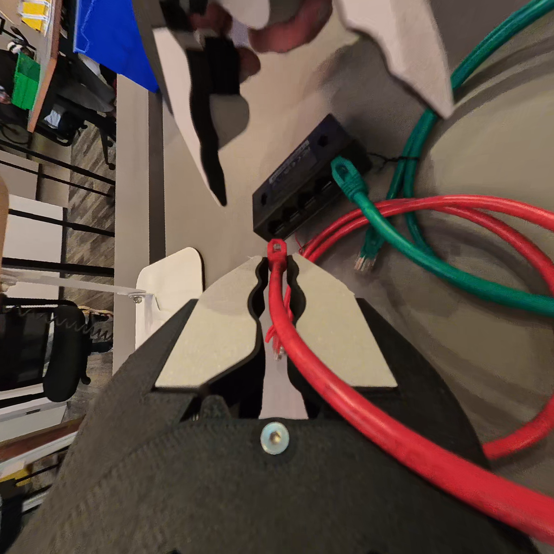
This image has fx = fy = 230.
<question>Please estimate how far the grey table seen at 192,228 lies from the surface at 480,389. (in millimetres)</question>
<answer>294</answer>
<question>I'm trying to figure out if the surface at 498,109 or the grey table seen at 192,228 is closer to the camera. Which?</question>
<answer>surface at 498,109</answer>
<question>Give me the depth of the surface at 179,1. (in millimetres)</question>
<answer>121</answer>
